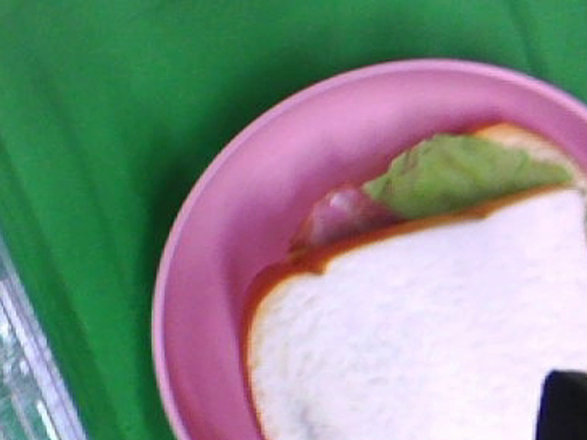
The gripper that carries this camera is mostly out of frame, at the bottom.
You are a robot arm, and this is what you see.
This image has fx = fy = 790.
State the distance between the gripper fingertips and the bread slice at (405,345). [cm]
about 17.9cm
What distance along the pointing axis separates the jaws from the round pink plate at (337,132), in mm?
about 208mm
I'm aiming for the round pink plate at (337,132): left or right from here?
right
